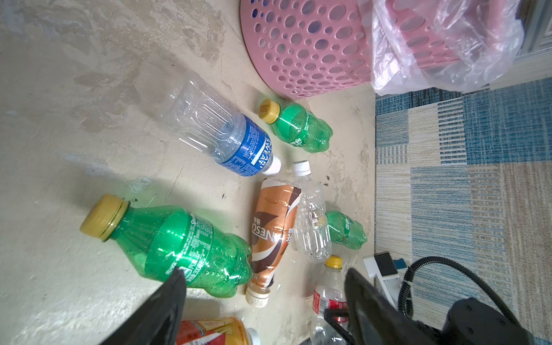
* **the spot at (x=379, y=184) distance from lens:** 75.1cm
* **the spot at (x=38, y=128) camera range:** 14.9cm
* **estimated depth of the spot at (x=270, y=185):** 26.6cm
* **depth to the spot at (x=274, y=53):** 27.2cm
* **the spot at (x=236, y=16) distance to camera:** 28.9cm
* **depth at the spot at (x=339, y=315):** 31.7cm
